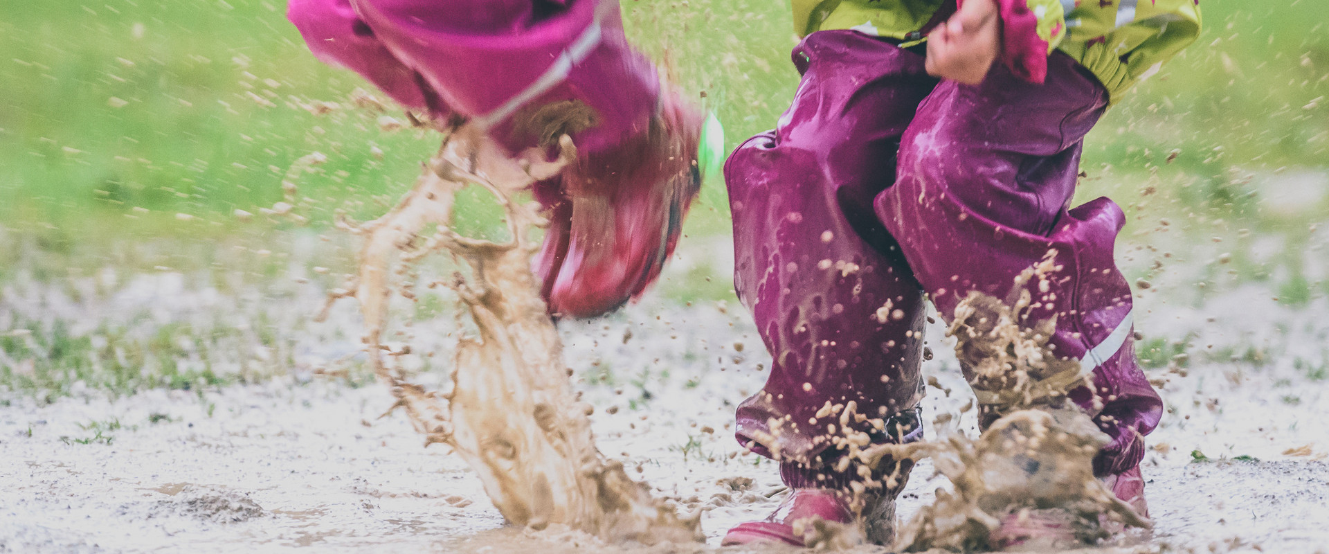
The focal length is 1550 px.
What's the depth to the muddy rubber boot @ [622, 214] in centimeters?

approximately 125.6cm

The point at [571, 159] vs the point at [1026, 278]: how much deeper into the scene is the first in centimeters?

approximately 23.3cm

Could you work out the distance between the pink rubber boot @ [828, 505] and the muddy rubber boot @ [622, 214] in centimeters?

approximately 35.3cm

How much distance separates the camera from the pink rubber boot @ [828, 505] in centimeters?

approximately 99.8cm

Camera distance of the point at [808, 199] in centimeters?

approximately 99.8cm

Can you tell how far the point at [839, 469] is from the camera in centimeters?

approximately 100.2cm

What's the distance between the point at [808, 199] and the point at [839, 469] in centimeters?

approximately 17.6cm

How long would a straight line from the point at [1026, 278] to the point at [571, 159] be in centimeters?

approximately 38.4cm

